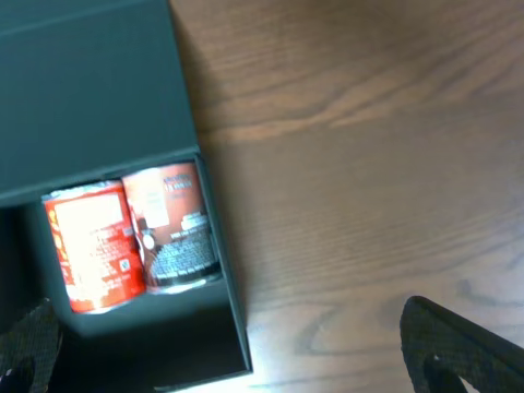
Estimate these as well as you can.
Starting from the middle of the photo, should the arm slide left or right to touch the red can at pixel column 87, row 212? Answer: left
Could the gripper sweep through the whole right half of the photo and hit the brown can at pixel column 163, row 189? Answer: no
